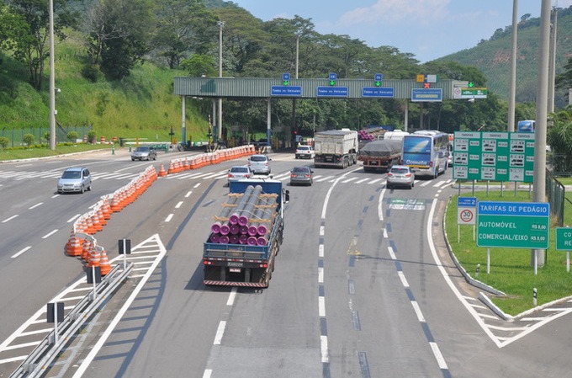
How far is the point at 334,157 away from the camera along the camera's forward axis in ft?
230

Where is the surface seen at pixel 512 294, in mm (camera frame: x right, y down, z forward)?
(8123, 3767, 27781)

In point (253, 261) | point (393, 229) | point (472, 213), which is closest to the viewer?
point (253, 261)

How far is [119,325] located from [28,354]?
320 cm

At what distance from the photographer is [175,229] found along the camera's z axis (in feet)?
132

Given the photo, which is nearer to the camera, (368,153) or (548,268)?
(548,268)

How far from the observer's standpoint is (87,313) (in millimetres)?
23250

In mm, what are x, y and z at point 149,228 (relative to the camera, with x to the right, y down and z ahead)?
(-7112, 2057, 40344)

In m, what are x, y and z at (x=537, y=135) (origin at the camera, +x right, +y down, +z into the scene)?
(9.74, -2.05, 29.98)

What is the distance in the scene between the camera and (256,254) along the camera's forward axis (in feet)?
89.7

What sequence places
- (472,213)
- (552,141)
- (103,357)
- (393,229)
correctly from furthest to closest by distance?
(552,141) > (393,229) > (472,213) > (103,357)

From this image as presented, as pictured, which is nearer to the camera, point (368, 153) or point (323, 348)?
point (323, 348)

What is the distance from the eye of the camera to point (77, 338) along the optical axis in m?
21.9

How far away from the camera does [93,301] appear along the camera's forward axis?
964 inches

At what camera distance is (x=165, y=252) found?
34.9 metres

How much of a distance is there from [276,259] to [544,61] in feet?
44.6

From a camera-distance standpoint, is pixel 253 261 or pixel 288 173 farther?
pixel 288 173

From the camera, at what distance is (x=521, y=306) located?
26094mm

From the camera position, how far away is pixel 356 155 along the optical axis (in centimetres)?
7625

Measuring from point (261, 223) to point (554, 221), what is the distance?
19.2 meters

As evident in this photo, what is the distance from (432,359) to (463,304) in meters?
6.59

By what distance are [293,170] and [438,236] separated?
18912mm

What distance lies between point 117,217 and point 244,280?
1718 cm
